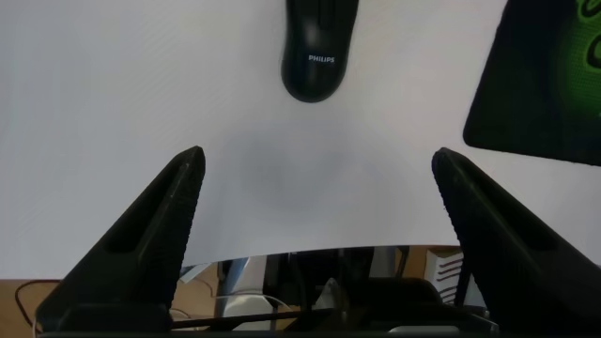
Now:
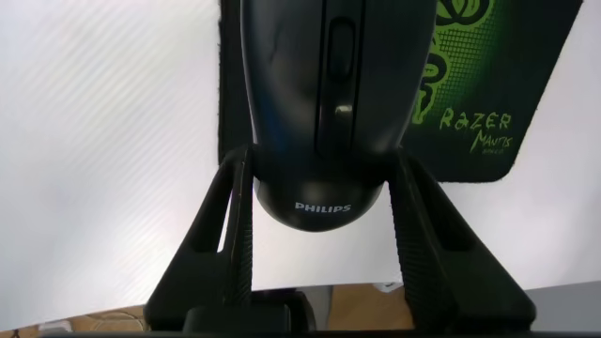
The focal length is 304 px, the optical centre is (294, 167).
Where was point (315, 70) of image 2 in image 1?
moved
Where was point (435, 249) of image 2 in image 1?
on the gripper
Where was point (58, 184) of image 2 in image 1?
[357, 135]
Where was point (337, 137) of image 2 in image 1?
moved
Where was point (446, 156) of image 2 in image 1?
out of view
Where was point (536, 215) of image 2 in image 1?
out of view
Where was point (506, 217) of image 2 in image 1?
out of view
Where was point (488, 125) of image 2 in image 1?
out of view
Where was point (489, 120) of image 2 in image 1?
out of view
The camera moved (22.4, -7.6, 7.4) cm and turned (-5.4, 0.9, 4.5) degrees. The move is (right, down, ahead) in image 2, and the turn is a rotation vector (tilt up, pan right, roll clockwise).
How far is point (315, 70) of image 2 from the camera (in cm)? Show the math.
In image 1: it moved, so can't triangulate
Depth by eye: about 8.7 cm
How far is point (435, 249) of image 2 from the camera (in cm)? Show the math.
In image 1: it moves with the camera, so can't triangulate
Depth by eye: about 7.8 cm
